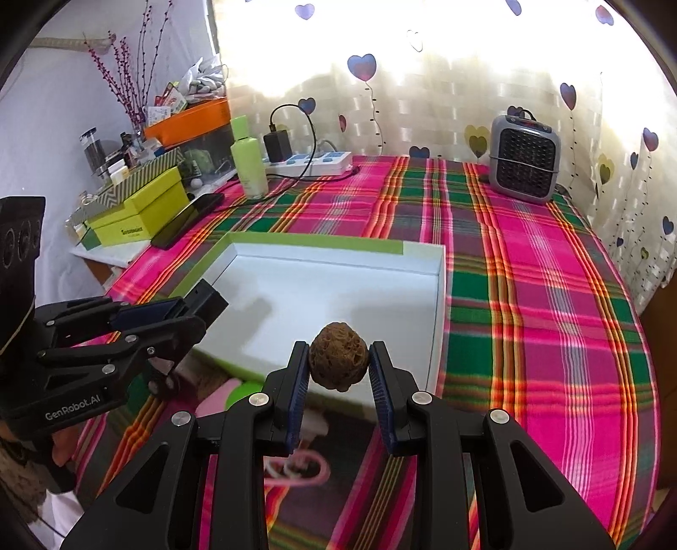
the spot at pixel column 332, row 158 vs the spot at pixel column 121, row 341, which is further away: The spot at pixel column 332, row 158.
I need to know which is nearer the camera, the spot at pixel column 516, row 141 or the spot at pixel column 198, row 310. The spot at pixel column 198, row 310.
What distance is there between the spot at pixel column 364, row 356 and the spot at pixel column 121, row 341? 12.3 cm.
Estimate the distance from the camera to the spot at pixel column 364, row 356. 10.9 cm.
